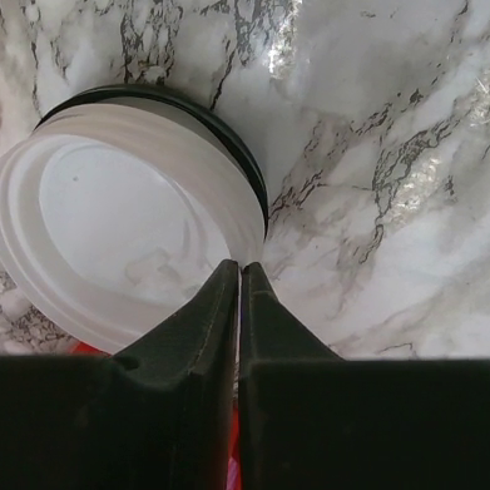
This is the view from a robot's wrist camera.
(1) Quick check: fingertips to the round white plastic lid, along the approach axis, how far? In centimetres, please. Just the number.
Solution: 2.6
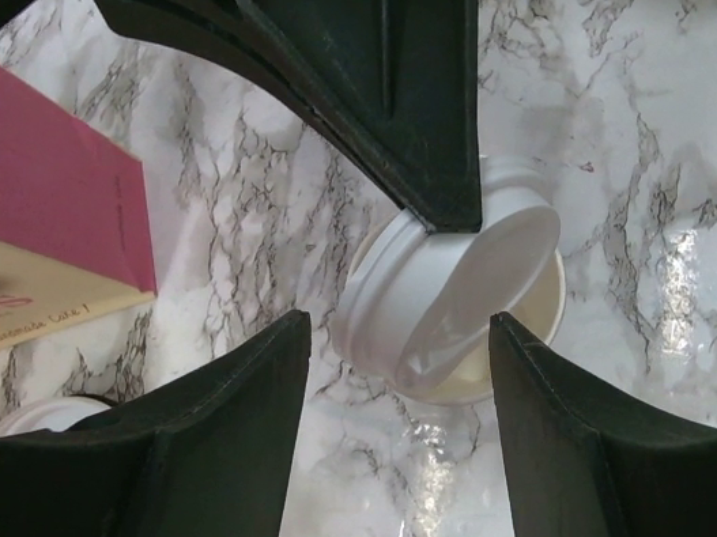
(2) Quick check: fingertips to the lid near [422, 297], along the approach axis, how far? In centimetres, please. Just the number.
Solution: 0.6
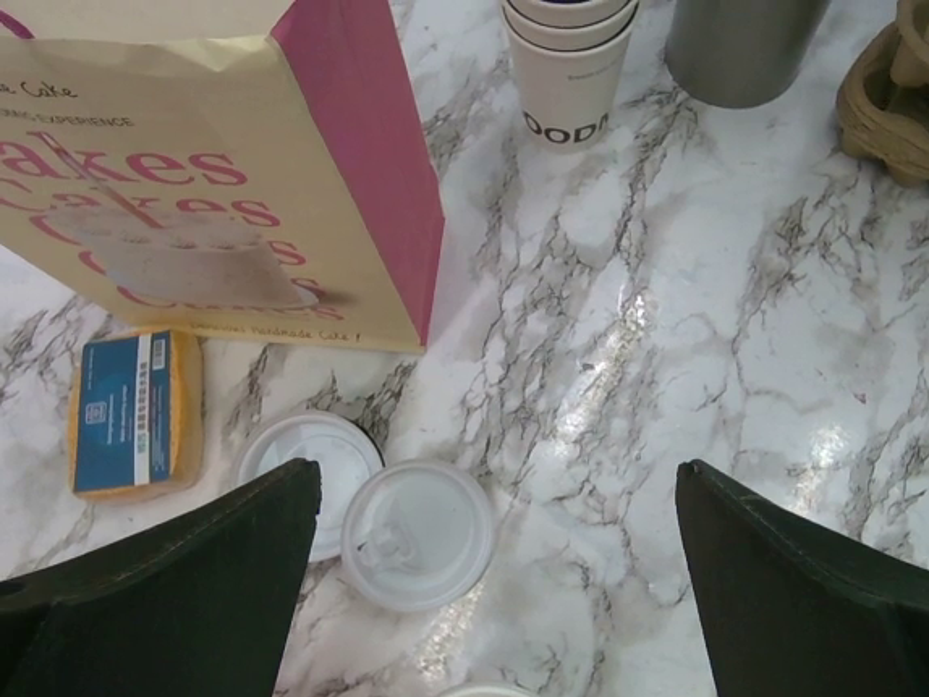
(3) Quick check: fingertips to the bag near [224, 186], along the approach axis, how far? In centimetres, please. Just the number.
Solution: 15.1
